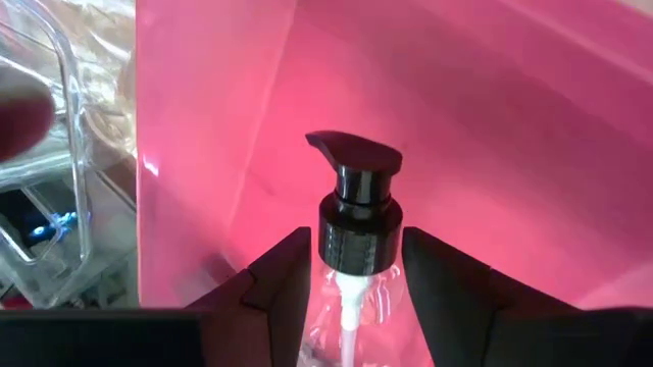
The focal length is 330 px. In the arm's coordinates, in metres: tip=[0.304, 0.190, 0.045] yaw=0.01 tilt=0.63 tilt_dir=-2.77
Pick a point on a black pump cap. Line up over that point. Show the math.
Black pump cap: pixel (357, 205)
Spot straight below the gripper: (359, 244)
Gap right in the picture ~ 0.000 m
Gap up in the picture ~ 0.018 m
Picture right, in the arm's axes = (cos(yaw), sin(yaw)) = (cos(0.01), sin(0.01)) = (1.000, 0.010)
Picture up, in the arm's axes = (-sin(yaw), cos(yaw)) = (-0.010, 1.000)
Move = gap right * picture right + gap up * picture up = 0.000 * (1.000, 0.010) + 0.018 * (-0.010, 1.000) = (0.000, 0.018) m
Target = tip + move = (0.304, 0.190) + (0.000, 0.018) = (0.304, 0.208) m
Length of the move = sqrt(0.000**2 + 0.018**2) = 0.018 m
Lined up already (within 0.02 m)? 0.018 < 0.02, so yes
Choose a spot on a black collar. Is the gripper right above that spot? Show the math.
Black collar: pixel (357, 237)
Spot straight below the gripper: (359, 244)
Gap right in the picture ~ 0.003 m
Gap up in the picture ~ 0.011 m
Picture right, in the arm's axes = (cos(yaw), sin(yaw)) = (cos(0.01), sin(0.01)) = (1.000, 0.010)
Picture up, in the arm's axes = (-sin(yaw), cos(yaw)) = (-0.010, 1.000)
Move = gap right * picture right + gap up * picture up = 0.003 * (1.000, 0.010) + 0.011 * (-0.010, 1.000) = (0.003, 0.011) m
Target = tip + move = (0.304, 0.190) + (0.003, 0.011) = (0.307, 0.201) m
Length of the move = sqrt(0.003**2 + 0.011**2) = 0.011 m
Lined up (within 0.02 m)? 0.011 < 0.02, so yes
